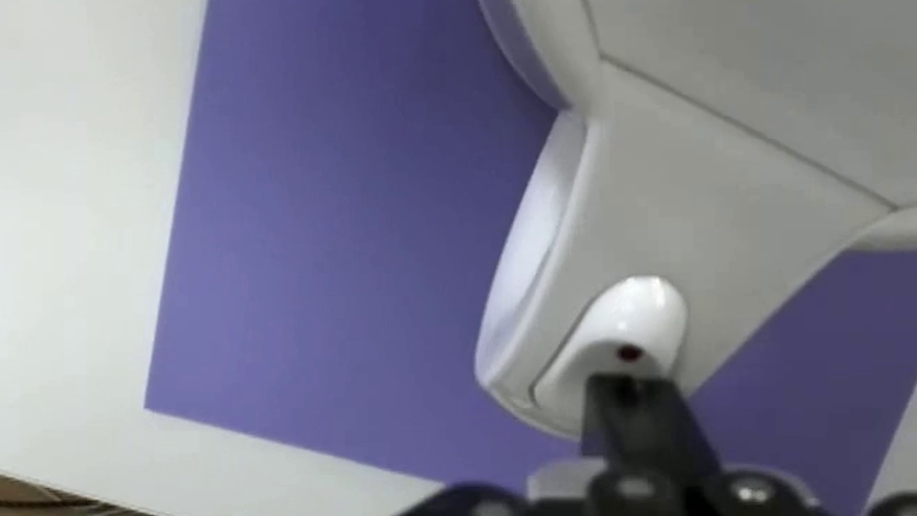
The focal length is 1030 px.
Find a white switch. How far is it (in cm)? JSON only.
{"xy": [638, 314], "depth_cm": 17.2}
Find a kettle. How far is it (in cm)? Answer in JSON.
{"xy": [882, 37], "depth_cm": 15.0}
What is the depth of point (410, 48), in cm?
32.5
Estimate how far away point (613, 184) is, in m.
0.168
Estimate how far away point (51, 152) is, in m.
0.341
